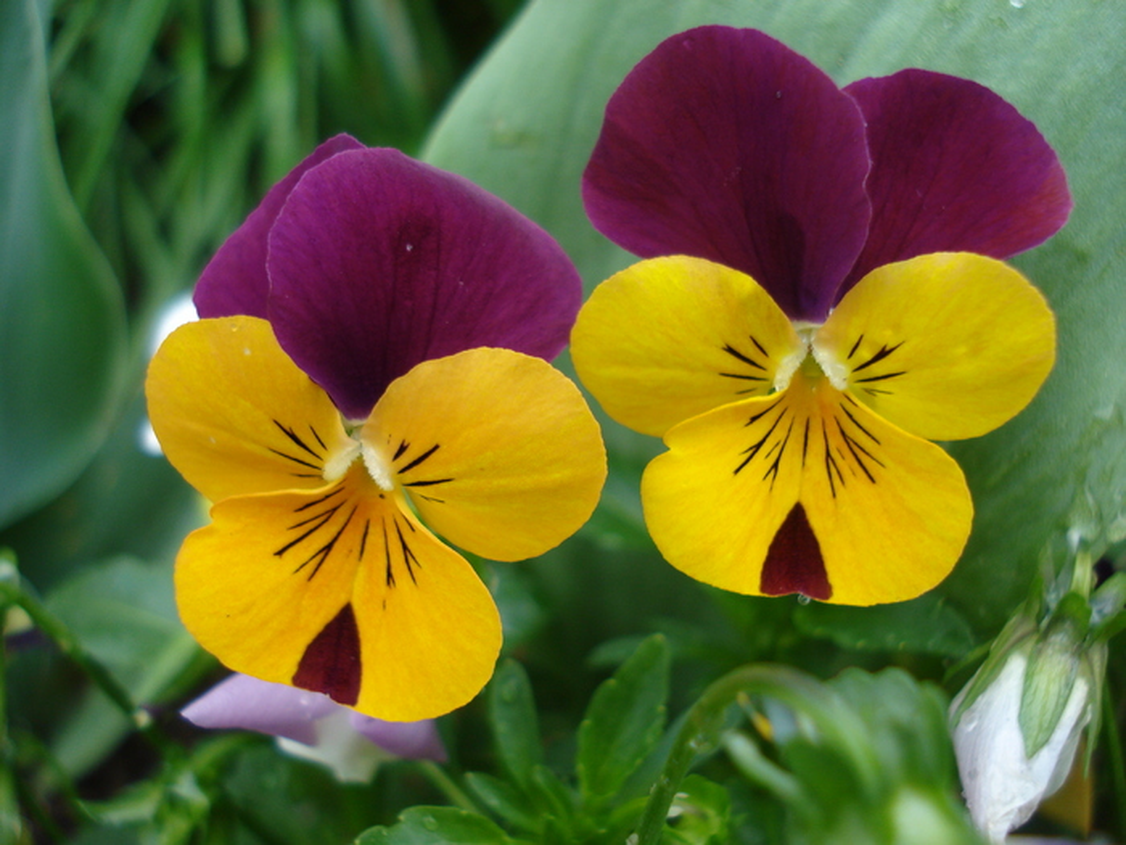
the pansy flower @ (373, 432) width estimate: 3.3 cm.
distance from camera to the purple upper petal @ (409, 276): 10.3 cm.
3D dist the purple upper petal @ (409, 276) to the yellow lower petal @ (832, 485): 3.5 cm.
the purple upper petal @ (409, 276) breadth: 2.3 cm.
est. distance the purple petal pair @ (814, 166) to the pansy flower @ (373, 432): 3.7 cm.
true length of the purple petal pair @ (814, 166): 3.4 cm.
